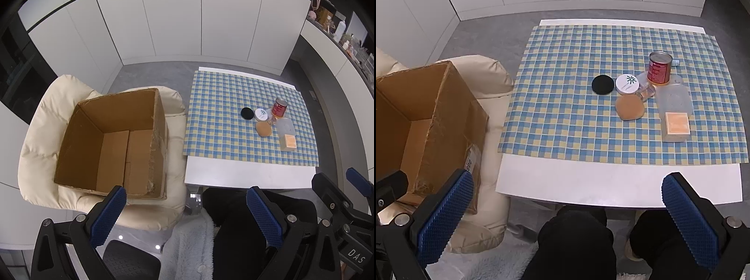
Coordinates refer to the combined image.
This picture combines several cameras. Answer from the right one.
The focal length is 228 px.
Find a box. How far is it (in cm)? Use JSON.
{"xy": [419, 115], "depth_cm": 58.8}
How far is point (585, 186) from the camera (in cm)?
43.8
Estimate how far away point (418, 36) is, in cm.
117.1
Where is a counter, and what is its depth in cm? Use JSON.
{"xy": [617, 185], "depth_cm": 43.1}
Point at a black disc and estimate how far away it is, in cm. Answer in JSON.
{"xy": [603, 85], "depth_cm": 54.5}
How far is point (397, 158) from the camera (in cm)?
53.6
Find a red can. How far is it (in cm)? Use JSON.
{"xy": [659, 67], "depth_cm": 47.3}
